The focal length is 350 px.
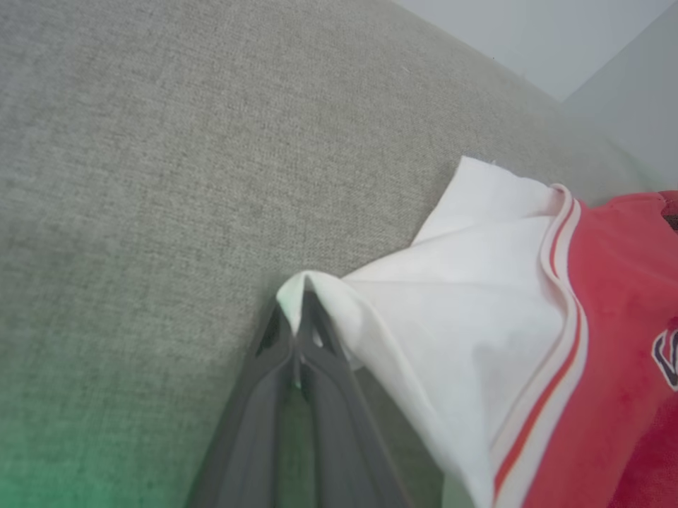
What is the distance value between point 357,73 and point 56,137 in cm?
11.8

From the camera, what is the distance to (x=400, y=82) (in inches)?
6.48

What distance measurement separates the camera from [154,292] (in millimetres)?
78

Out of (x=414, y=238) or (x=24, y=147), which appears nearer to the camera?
(x=24, y=147)

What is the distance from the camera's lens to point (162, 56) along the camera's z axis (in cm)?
10.7

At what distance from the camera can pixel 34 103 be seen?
0.081 metres

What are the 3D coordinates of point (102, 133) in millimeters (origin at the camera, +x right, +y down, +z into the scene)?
(-64, -33, 86)

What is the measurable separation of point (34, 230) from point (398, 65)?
0.166m

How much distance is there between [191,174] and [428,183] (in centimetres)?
8.9

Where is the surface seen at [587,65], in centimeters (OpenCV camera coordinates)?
(38.8, -29.6, 56.8)

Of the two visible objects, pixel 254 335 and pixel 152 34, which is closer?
pixel 254 335

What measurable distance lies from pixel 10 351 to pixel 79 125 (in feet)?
0.194

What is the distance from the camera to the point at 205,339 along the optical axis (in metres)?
0.079

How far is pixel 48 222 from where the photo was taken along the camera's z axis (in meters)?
0.072

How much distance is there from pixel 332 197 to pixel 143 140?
0.192 feet

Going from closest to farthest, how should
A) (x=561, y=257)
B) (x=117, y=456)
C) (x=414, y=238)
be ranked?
1. (x=117, y=456)
2. (x=414, y=238)
3. (x=561, y=257)

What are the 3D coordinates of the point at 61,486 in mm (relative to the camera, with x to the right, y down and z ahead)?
(-52, 44, 59)

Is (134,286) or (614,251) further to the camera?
(614,251)

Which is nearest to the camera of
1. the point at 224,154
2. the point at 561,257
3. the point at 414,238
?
the point at 224,154

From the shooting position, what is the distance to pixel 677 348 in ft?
0.591

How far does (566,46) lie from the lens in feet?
1.778

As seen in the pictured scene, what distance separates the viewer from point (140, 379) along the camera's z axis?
2.77 inches
